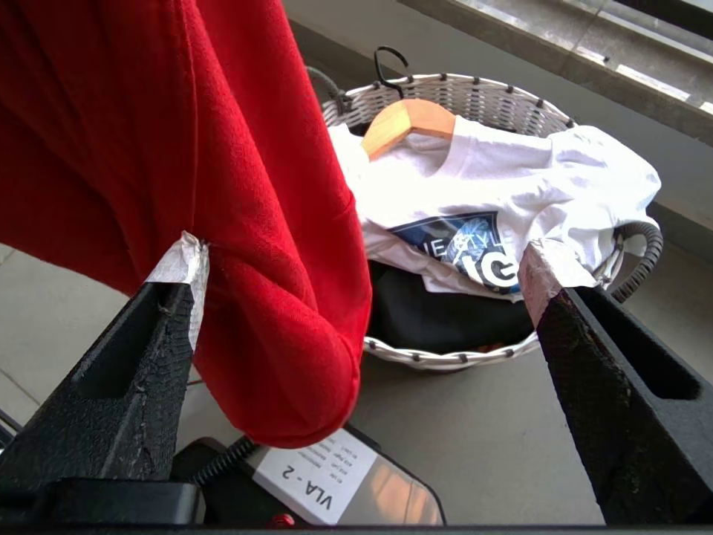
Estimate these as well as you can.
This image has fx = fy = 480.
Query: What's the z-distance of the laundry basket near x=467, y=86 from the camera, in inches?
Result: The distance between the lens and the laundry basket near x=467, y=86 is 23 inches.
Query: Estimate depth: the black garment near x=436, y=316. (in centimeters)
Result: The black garment near x=436, y=316 lies at roughly 51 centimeters from the camera.
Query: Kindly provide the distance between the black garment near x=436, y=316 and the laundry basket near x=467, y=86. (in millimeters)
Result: The Euclidean distance from the black garment near x=436, y=316 to the laundry basket near x=467, y=86 measures 290 millimeters.
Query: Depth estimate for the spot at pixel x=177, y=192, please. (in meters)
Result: Along the camera's viewing axis, the spot at pixel x=177, y=192 is 0.11 meters out.
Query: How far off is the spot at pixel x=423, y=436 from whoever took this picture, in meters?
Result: The spot at pixel x=423, y=436 appears at a camera distance of 0.77 meters.
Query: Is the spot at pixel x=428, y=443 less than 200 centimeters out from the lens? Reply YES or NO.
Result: YES
